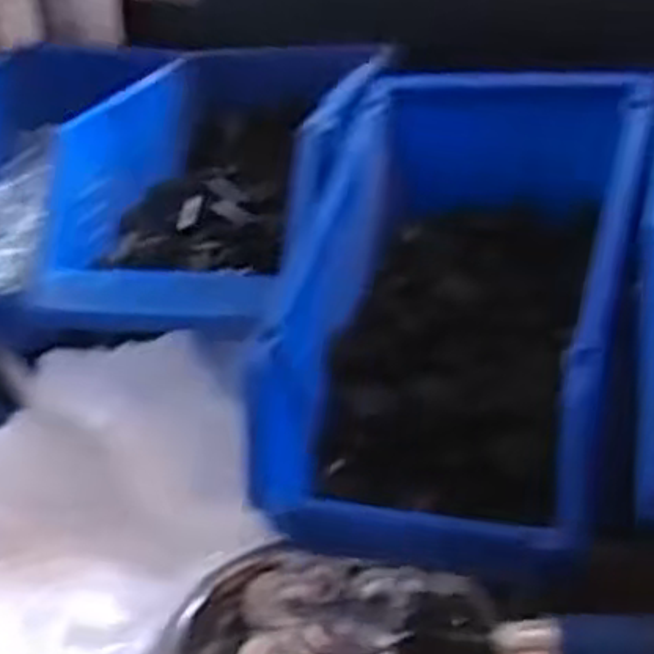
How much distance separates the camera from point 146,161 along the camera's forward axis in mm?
834

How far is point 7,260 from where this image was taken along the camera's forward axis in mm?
850

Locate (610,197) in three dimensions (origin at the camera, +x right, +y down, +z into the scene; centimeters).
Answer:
(16.8, -7.6, 63.5)

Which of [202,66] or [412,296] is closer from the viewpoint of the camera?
[412,296]

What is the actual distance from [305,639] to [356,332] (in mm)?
205

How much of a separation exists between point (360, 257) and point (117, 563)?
0.893 ft

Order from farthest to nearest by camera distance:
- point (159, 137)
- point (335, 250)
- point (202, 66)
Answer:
1. point (202, 66)
2. point (159, 137)
3. point (335, 250)

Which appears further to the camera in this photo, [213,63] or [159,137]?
[213,63]

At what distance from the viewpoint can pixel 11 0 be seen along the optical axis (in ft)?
3.42

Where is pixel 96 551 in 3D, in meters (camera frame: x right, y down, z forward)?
(-0.161, 0.157, 0.728)

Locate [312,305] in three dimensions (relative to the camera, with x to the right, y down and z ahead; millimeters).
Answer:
(-9, -13, 656)

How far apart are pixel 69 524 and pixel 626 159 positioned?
443mm

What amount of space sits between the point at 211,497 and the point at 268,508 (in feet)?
0.42

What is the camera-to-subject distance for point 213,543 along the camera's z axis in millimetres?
724

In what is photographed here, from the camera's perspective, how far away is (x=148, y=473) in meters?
0.74

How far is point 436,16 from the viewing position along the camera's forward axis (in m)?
1.07

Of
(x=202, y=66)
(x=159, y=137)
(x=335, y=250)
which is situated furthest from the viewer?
(x=202, y=66)

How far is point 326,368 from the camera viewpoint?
682 millimetres

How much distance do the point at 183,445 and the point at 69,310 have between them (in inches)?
4.80

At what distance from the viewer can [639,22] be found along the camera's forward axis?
1024mm

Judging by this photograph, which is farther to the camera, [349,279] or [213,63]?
[213,63]

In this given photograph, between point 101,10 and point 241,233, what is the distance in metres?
0.35

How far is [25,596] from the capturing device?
701 mm
